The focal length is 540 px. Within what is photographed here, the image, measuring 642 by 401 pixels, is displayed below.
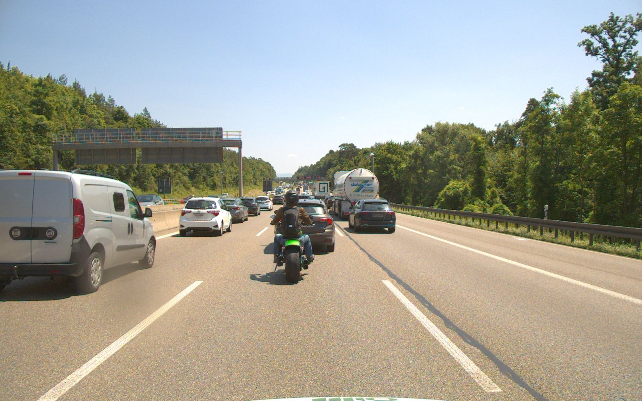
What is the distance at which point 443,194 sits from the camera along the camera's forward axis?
221 ft

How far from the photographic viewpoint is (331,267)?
1209cm

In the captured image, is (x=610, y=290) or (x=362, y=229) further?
(x=362, y=229)

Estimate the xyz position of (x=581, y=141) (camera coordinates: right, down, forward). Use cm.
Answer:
(1773, -371, 3755)

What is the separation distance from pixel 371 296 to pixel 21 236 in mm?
5392

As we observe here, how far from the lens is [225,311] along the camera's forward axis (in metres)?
7.32

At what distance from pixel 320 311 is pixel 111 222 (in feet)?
14.2

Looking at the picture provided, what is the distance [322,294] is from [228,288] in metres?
1.67

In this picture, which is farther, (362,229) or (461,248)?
(362,229)

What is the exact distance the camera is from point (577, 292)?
9.09 m

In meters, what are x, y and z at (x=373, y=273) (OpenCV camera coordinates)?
(0.99, 1.51, 11.24)

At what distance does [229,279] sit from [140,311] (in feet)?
9.97

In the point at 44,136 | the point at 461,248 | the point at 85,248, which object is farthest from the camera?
the point at 44,136

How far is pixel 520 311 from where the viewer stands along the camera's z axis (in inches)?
293

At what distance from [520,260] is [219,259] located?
25.1 feet

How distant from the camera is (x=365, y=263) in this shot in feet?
42.1

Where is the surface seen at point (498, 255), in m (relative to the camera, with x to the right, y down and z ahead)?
(4.74, 1.54, 14.88)

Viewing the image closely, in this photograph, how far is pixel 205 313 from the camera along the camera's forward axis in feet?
23.5

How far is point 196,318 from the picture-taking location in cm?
685

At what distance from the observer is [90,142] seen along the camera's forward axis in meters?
62.3

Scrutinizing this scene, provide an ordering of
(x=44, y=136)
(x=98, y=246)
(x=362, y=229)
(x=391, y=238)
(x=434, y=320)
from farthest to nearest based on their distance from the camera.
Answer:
(x=44, y=136), (x=362, y=229), (x=391, y=238), (x=98, y=246), (x=434, y=320)

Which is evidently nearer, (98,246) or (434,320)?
(434,320)

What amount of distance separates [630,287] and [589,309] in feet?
8.15
